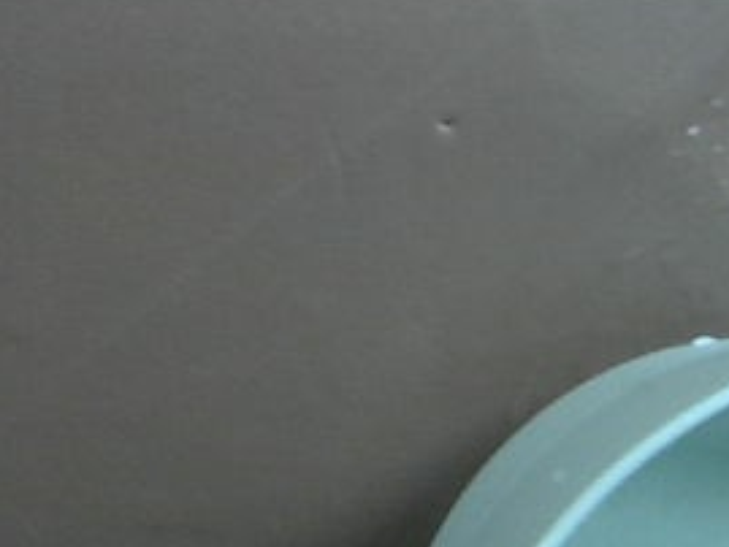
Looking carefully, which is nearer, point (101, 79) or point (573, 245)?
point (101, 79)

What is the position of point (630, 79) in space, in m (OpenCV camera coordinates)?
(0.038, -0.028, 0.182)

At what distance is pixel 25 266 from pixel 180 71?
0.03 m

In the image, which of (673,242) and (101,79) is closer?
(101,79)

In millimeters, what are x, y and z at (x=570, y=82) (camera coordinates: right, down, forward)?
(30, -28, 181)

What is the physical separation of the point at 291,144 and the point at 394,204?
0.057 ft

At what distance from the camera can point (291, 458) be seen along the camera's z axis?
0.19 m

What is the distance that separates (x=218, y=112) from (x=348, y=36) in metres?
0.02

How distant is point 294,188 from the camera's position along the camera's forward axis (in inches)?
6.95

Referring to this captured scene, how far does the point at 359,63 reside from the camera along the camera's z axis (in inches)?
6.84

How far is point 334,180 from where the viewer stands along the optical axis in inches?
6.99

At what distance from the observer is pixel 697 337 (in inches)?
7.68

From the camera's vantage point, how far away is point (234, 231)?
0.579 ft

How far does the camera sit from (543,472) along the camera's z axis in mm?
175

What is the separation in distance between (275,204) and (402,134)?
21 mm

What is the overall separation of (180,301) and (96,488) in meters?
0.03

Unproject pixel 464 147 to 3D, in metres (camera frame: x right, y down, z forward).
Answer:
(0.014, -0.018, 0.180)

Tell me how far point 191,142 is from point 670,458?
85mm

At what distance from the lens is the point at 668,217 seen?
0.621 feet

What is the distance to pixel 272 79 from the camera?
17.2cm
